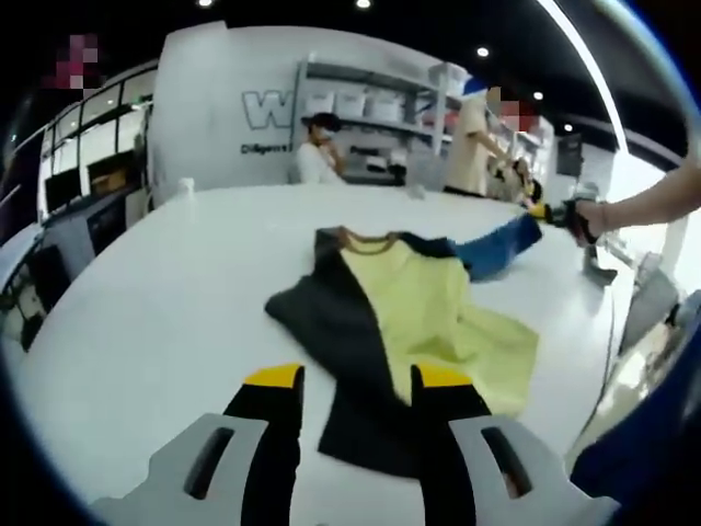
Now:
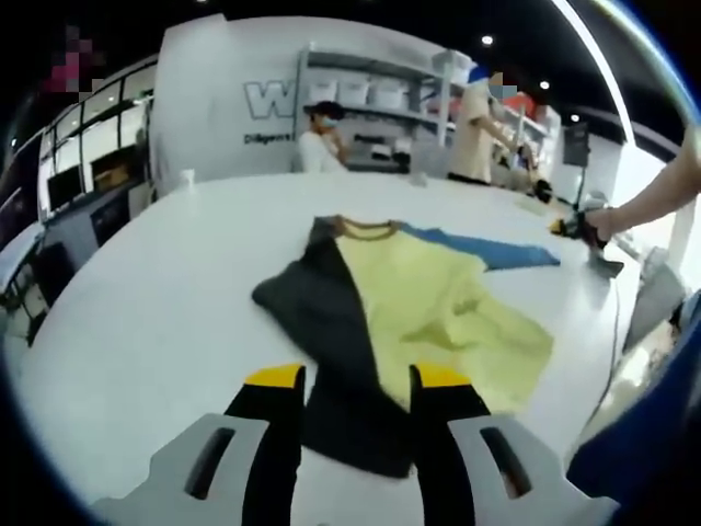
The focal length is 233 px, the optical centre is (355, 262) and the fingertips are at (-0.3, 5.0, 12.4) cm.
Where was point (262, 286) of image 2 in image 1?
[275, 299]
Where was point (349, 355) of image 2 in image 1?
[366, 367]
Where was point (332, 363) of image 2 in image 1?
[352, 377]
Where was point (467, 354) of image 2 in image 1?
[472, 366]
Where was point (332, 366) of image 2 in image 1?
[350, 378]
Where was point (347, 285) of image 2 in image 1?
[357, 297]
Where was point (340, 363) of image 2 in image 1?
[358, 375]
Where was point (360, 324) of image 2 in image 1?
[374, 336]
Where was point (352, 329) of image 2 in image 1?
[366, 341]
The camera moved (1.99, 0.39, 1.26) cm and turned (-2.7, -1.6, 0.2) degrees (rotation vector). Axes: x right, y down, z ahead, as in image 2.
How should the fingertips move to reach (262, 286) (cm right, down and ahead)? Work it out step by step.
Same point in image 1: (275, 299)
Lens distortion: too large to triangulate
Estimated depth ~ 27.1 cm
Right of the camera ~ -11.6 cm
Down from the camera ~ 2.9 cm
From the fingertips = (right, down, depth) - fingertips = (-11.6, 2.9, 27.1) - (-0.3, 5.0, 12.4) = (-11.3, -2.1, 14.7) cm
Between the fingers? no
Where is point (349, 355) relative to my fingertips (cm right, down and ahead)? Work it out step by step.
Same point in image 1: (366, 367)
Lens distortion: small
Corrected for the turn = (366, 367) rotated by (2.7, 1.6, -0.2) degrees = (373, 354)
Shift in x = 373 - 349 = 24 px
Pixels from centre = 373 - 355 = 18 px
Depth = (focal length * move right - pixels from centre * move ahead) / shift = (233 * 1.99 - 18 * 1.26) / 24 = (463.67 - 22.68) / 24 = 440.99 / 24 = 18.4 cm
Right of the camera ~ -0.5 cm
Down from the camera ~ 7.7 cm
From the fingertips = (right, down, depth) - fingertips = (-0.5, 7.7, 18.4) - (-0.3, 5.0, 12.4) = (-0.2, 2.7, 6.0) cm
Between the fingers? no
